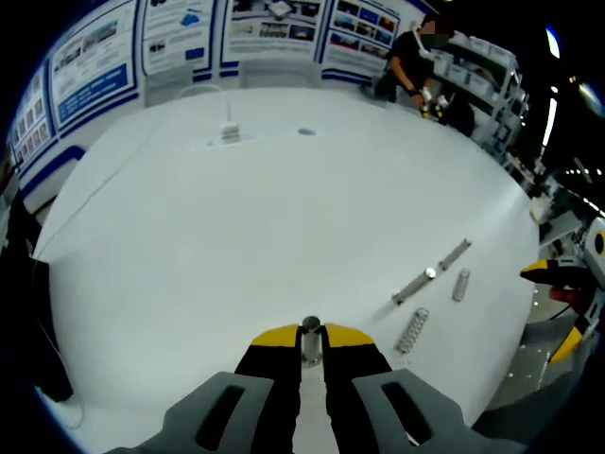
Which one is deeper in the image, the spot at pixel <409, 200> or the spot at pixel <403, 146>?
The spot at pixel <403, 146>, I'd say.

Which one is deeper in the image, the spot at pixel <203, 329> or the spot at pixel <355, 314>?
The spot at pixel <355, 314>, I'd say.

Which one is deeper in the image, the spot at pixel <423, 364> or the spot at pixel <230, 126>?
The spot at pixel <230, 126>, I'd say.

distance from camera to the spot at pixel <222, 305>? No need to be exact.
It's 16 centimetres away.

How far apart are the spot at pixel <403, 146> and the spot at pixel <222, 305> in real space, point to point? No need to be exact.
Best guess: 57 centimetres.

